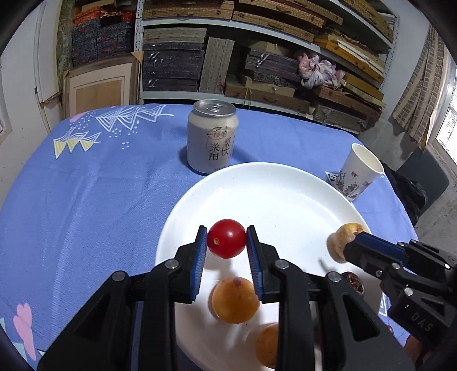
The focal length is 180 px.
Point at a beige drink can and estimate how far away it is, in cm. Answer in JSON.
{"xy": [211, 135], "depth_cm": 19.8}
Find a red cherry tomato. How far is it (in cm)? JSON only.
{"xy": [227, 238], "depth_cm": 11.7}
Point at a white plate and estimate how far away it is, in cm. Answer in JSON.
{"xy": [280, 197], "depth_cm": 21.9}
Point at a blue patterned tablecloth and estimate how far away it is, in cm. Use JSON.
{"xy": [86, 185], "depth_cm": 19.2}
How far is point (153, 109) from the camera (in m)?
0.324
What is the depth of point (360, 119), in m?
1.051
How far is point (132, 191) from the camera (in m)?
0.203
